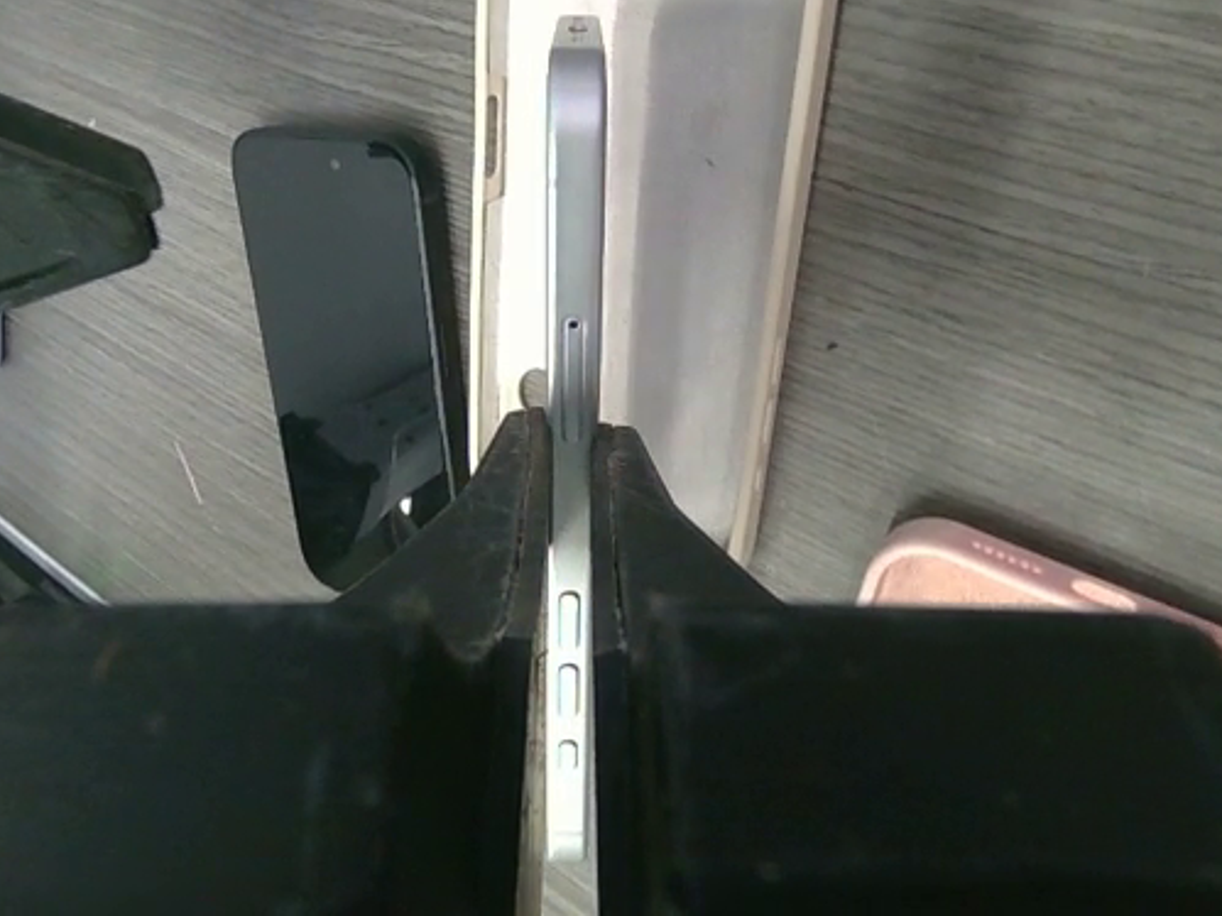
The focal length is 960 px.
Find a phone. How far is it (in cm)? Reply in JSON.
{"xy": [574, 89], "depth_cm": 12.1}
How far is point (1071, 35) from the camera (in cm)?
15.7
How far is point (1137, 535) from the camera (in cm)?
17.5
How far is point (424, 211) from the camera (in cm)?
23.6
